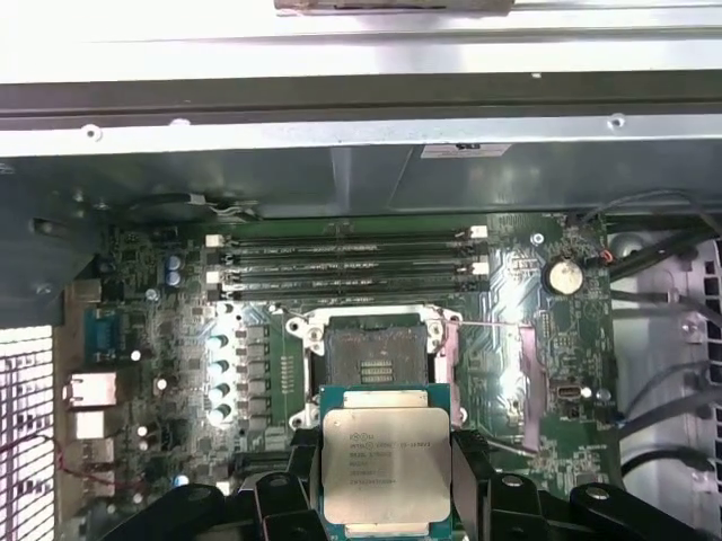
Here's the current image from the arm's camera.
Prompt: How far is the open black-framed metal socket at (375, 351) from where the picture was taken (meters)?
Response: 0.260 m.

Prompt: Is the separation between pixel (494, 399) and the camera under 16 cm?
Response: No.

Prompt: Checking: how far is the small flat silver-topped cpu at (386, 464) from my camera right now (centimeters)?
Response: That's 14.4 cm.

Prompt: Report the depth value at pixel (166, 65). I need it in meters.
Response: Somewhere near 0.288 m.

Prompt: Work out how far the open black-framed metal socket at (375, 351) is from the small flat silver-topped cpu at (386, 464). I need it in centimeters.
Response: ~11.7 cm

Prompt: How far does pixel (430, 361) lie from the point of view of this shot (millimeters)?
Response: About 261 mm from the camera.

